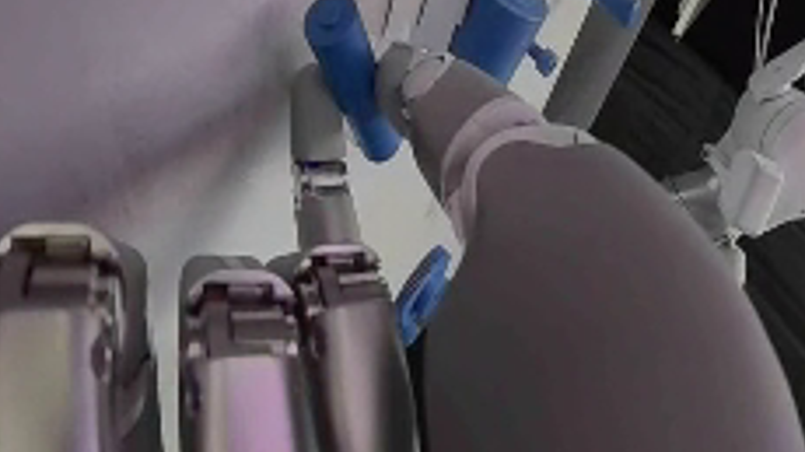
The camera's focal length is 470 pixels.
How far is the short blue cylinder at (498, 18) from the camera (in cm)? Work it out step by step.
True size ≈ 2.4 cm
Endpoints: (471, 5), (534, 36)
Size in the image = sqrt((534 - 471)^2 + (36 - 5)^2) = 70 px
Distance = focal length * true size / size in the image = 470 * 2.4 / 70 = 16.1 cm
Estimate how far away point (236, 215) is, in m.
0.15
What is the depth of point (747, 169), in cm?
31.4
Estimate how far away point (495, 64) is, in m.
0.16
